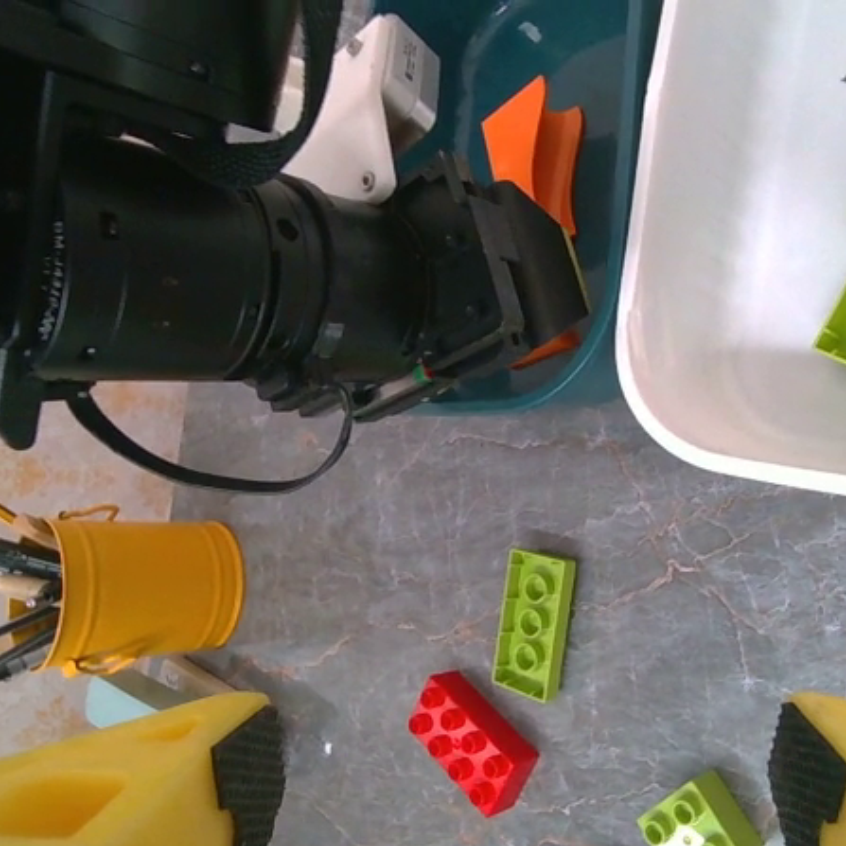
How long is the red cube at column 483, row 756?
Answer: 66 millimetres
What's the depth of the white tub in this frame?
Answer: 295 millimetres
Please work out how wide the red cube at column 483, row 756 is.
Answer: 36 millimetres
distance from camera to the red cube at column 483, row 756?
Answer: 338 millimetres
